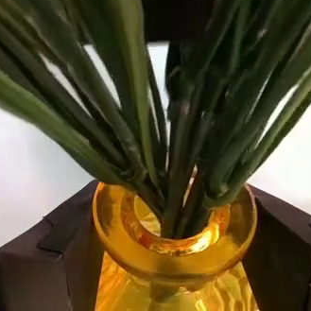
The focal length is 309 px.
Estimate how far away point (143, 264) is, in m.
0.080
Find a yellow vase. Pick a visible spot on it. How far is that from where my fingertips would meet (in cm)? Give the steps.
Where the fingertips would meet: pixel (177, 194), depth ~ 10.9 cm
Yellow vase: pixel (172, 246), depth ~ 8.3 cm
Forward = object depth - fingertip depth = 8.3 - 10.9 = -2.6 cm
Right of the fingertips ~ -0.4 cm
Down from the fingertips ~ 1.0 cm
Total distance = sqrt(forward**2 + right**2 + down**2) = sqrt((-2.6)**2 + (-0.4)**2 + 1.0**2) = 2.8 cm
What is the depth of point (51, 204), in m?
0.206
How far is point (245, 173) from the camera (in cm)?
7.4
